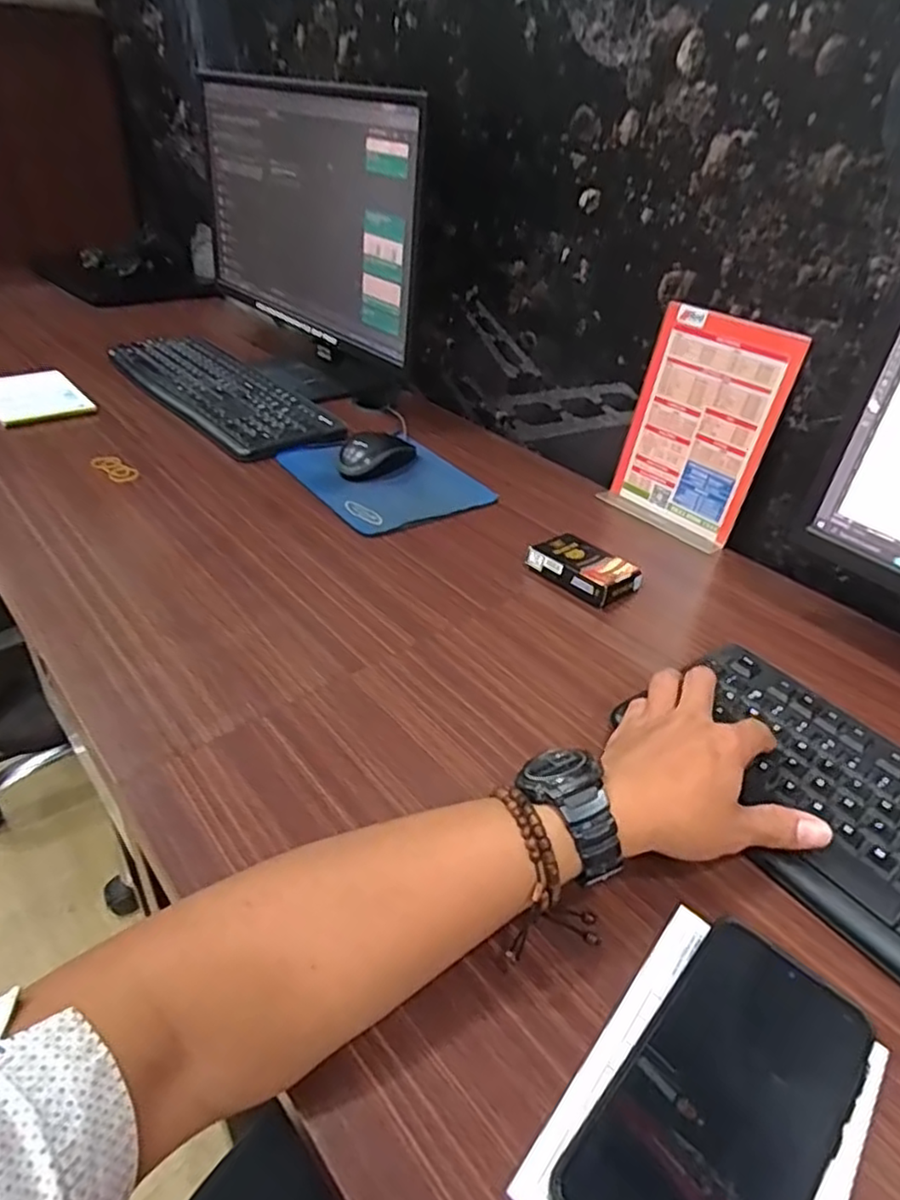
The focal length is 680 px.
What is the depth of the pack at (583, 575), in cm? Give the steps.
Edge pixels: (530, 545), (632, 594)
Real size ≈ 10.5 cm
Apparent size = sqrt((632 - 530)^2 + (594 - 545)^2) = 113 px
Distance from the camera = focal length * real size / apparent size = 680 * 10.5 / 113 = 63.2 cm
